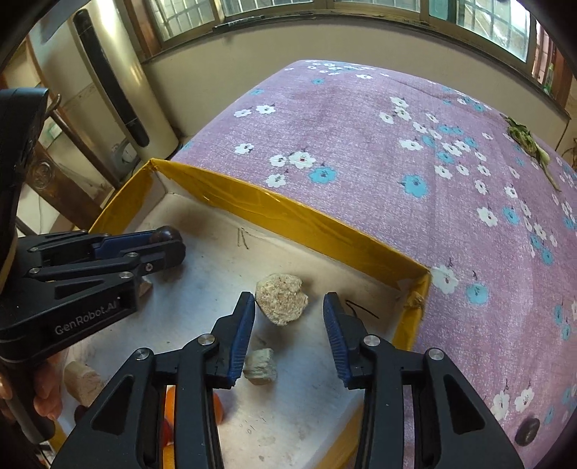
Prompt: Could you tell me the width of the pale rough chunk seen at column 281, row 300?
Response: Looks like 1.0 in.

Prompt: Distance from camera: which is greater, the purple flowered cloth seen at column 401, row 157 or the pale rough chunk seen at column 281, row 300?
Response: My answer is the purple flowered cloth.

